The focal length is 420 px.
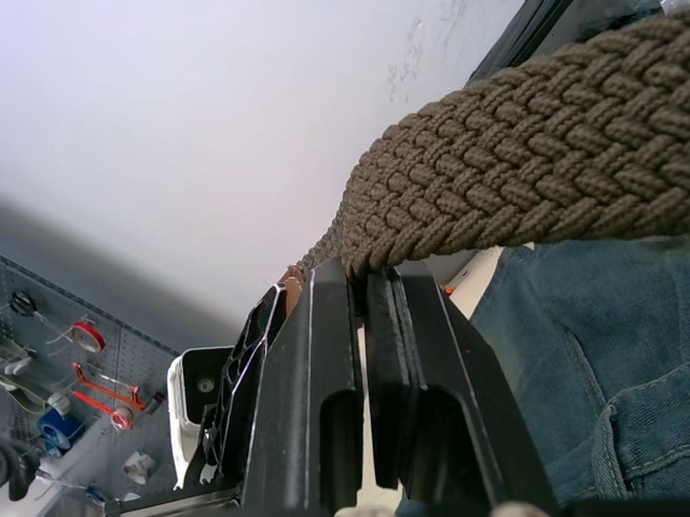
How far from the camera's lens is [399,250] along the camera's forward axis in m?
0.073

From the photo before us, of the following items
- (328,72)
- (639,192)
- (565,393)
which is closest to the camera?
(639,192)

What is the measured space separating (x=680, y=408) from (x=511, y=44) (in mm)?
427

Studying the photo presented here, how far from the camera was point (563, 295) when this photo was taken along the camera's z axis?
33.6 centimetres

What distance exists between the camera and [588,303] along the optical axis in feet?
1.006

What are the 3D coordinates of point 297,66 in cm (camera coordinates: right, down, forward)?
(-6.8, -28.2, 63.1)

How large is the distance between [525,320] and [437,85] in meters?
0.402

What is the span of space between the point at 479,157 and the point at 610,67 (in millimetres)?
23

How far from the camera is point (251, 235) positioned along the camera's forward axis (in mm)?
790

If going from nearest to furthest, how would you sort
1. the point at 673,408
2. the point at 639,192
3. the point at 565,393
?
1. the point at 639,192
2. the point at 673,408
3. the point at 565,393

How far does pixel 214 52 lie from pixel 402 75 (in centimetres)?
28.7

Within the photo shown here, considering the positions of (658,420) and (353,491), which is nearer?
(353,491)

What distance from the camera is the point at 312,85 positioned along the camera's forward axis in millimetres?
643

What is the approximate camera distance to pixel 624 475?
211 mm

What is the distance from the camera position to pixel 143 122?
720 millimetres

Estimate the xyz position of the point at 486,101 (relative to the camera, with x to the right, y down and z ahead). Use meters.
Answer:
(0.024, -0.026, 0.070)

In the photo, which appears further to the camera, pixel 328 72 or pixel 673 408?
pixel 328 72

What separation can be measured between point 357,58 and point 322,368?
630 mm

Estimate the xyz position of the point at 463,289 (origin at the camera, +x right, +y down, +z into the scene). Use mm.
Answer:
(176, 50, 620)

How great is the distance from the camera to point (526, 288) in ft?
1.297

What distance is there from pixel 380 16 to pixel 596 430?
0.556 metres

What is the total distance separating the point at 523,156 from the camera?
66mm

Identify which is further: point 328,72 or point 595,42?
point 328,72
